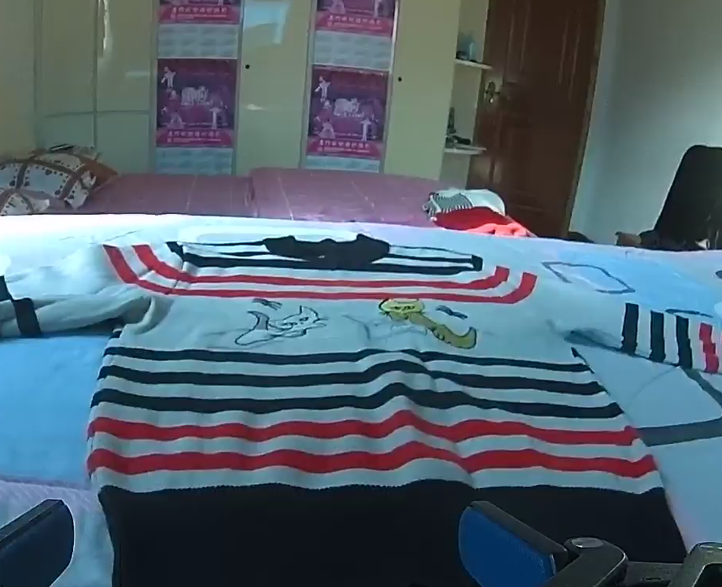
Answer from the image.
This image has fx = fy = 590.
<question>The black chair near column 709, row 198 — depth? A rough figure will do.</question>
<answer>It's about 2.7 meters away.</answer>
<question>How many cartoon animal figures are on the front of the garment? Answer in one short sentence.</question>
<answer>There are two cartoon figures on the front.</answer>
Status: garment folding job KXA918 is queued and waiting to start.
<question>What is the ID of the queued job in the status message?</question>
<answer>Job KXA918</answer>
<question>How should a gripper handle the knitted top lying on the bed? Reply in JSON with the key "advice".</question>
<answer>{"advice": "Grip it gently by a thick edge such as the hem, and lift slowly so the knit does not stretch or snag."}</answer>
<question>How far away from the viewer does the pink bed near column 268, row 190 sit? A rough figure will do.</question>
<answer>Its depth is about 2.1 meters.</answer>
<question>How much more distant than the small striped sweater near column 347, row 419 is the spot at pixel column 235, row 71? A rough figure will do.</question>
<answer>About 2.4 meters.</answer>
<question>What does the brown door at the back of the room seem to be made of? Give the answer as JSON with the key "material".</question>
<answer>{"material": "wood"}</answer>
